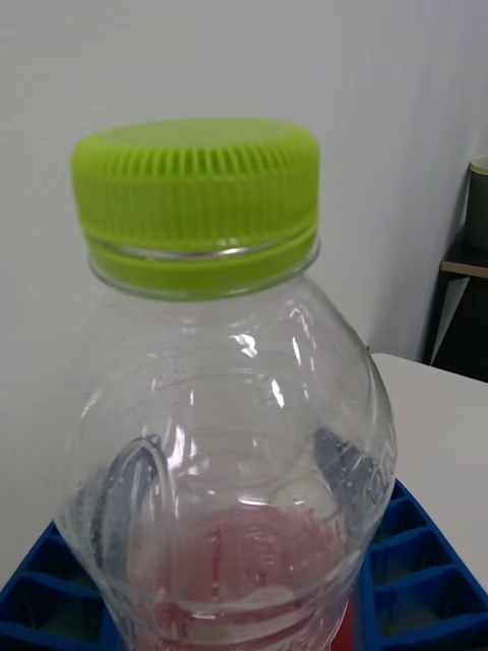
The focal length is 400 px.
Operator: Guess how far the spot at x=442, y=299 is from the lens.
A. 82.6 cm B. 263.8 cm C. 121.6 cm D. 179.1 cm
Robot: C
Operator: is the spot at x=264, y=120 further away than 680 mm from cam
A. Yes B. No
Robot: B
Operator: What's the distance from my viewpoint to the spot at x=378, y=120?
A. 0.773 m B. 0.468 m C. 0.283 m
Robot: B
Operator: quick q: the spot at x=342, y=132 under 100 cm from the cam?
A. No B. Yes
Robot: B
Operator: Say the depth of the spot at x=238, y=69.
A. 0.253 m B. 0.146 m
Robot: A
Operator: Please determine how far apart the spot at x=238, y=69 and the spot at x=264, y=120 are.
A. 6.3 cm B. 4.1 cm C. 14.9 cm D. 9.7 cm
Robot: B
